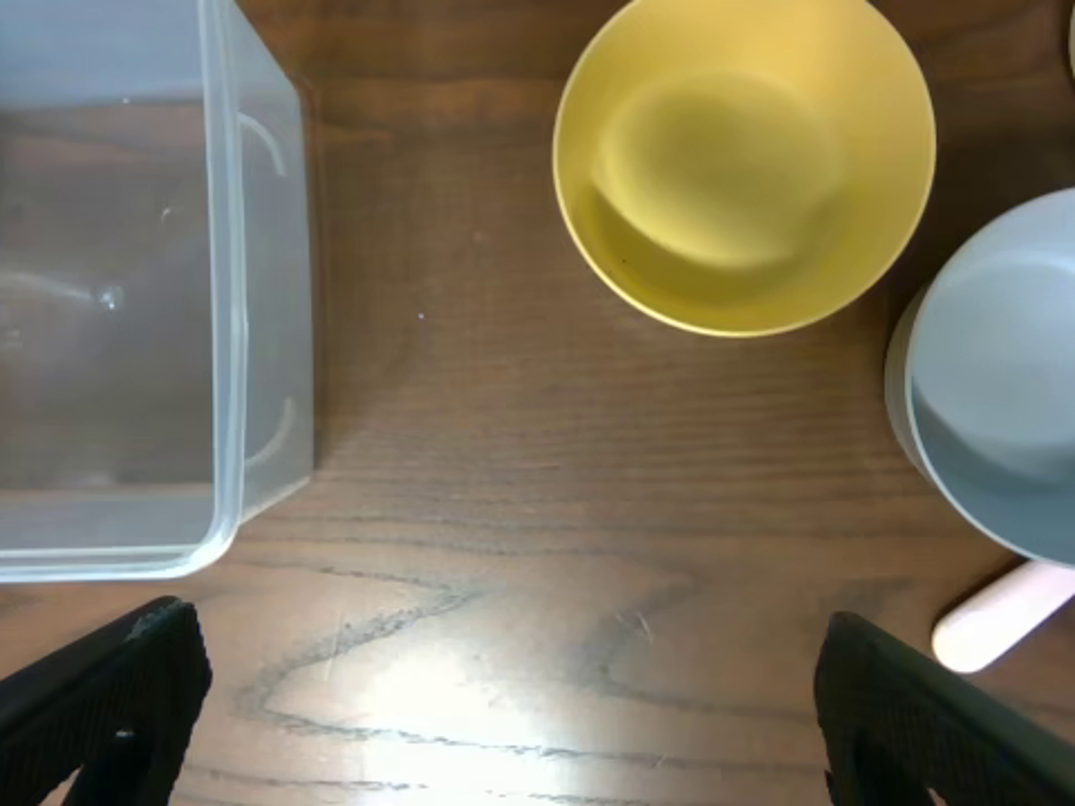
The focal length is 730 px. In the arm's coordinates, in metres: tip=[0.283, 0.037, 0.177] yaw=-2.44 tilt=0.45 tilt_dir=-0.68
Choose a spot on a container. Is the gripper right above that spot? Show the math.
Container: at (50, 410)
Spot straight below the gripper: (544, 498)
Offset right in the picture ≈ -0.205 m
Offset up in the picture ≈ 0.032 m
Picture right, in the arm's axes = (cos(yaw), sin(yaw)) = (cos(-2.44), sin(-2.44)) = (-0.764, -0.645)
Picture up, in the arm's axes = (-sin(yaw), cos(yaw)) = (0.645, -0.764)
Move = offset right × picture right + offset up × picture up = -0.205 × (-0.764, -0.645) + 0.032 × (0.645, -0.764) = (0.177, 0.108) m
Goal = tip + move = (0.283, 0.037) + (0.177, 0.108) = (0.460, 0.145) m
Length of the move = √(0.177² + 0.108²) = 0.207 m
Lined up (within 0.02 m)? 0.207 ≥ 0.02, so no
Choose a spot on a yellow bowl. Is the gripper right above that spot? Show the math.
Yellow bowl: at (742, 153)
Spot straight below the gripper: (544, 498)
Offset right in the picture ≈ 0.073 m
Offset up in the picture ≈ 0.131 m
Picture right, in the arm's axes = (cos(yaw), sin(yaw)) = (cos(-2.44), sin(-2.44)) = (-0.764, -0.645)
Picture up, in the arm's axes = (-sin(yaw), cos(yaw)) = (0.645, -0.764)
Move = offset right × picture right + offset up × picture up = 0.073 × (-0.764, -0.645) + 0.131 × (0.645, -0.764) = (0.029, -0.147) m
Goal = tip + move = (0.283, 0.037) + (0.029, -0.147) = (0.312, -0.110) m
Length of the move = √(0.029² + (-0.147)²) = 0.150 m
Lined up (within 0.02 m)? 0.150 ≥ 0.02, so no
